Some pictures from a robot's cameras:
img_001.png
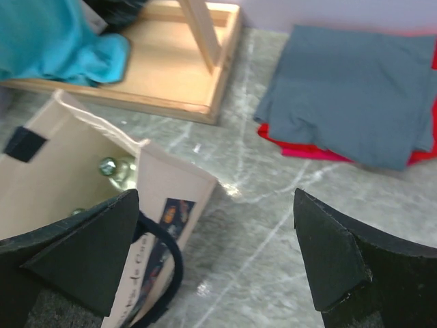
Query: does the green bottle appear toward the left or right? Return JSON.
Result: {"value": "left"}
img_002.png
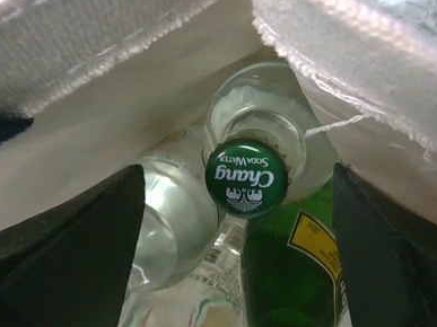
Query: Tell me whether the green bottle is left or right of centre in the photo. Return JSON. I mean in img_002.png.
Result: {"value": "right"}
